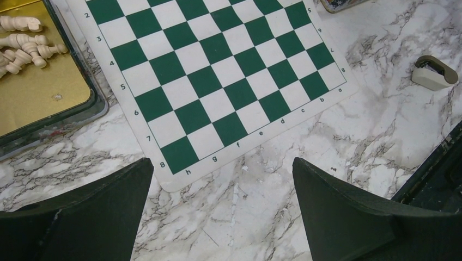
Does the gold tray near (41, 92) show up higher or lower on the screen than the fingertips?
Higher.
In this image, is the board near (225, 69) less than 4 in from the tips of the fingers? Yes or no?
No.
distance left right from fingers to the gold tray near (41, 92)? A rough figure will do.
Left by 9 in.
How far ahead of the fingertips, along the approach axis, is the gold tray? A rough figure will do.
Approximately 5 in.
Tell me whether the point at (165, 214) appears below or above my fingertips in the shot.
Below.
